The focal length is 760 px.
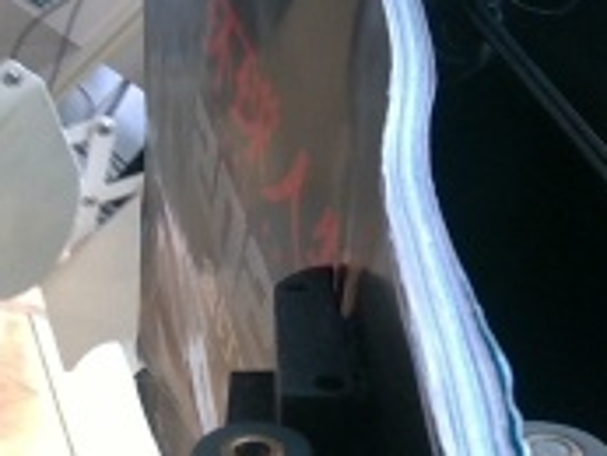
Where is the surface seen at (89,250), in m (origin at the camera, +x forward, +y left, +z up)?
(0.497, 0.141, -0.016)

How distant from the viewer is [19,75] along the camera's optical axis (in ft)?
1.251

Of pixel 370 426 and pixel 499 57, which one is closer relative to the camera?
pixel 370 426

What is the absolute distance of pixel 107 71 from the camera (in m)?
2.066

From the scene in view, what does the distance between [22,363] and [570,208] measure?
1139mm

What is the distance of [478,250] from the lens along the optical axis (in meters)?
1.488

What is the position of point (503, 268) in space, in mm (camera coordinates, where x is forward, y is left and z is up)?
(1449, -375, -79)

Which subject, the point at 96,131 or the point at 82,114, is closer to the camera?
the point at 96,131

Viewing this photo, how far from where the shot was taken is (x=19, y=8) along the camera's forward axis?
167.0 cm

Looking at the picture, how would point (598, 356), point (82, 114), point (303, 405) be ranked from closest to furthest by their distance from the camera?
point (303, 405) → point (598, 356) → point (82, 114)

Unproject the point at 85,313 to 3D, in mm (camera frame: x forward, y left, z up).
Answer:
(483, 141, -56)

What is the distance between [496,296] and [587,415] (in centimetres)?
27.1

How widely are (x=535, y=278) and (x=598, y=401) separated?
24.4 cm

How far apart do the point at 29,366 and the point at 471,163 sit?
1198mm

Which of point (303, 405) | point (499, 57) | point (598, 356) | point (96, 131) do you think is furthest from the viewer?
point (499, 57)

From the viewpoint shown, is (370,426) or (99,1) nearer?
(370,426)

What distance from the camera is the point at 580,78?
1447 millimetres

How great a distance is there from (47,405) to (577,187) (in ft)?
3.773

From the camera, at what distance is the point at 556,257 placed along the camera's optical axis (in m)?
1.393

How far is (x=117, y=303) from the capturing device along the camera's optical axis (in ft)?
1.550

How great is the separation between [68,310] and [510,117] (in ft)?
3.890

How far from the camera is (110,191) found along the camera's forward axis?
18.85 inches

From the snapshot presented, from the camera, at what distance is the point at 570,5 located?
4.910 ft
